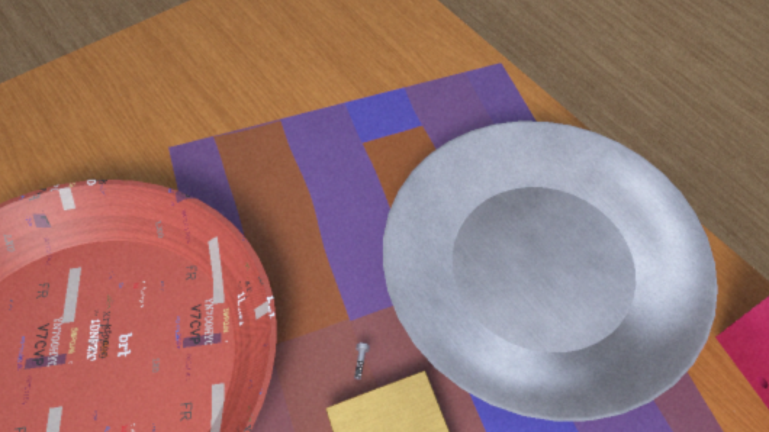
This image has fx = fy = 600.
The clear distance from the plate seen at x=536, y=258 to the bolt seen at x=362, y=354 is 3.0 cm.
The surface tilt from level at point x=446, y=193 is 25 degrees.
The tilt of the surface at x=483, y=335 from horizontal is 17 degrees.
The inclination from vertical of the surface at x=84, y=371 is 90 degrees.
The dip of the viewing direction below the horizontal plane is 59 degrees.
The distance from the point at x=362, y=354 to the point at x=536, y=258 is 15.0 cm.
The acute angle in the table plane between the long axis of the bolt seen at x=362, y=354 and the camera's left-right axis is 81 degrees.
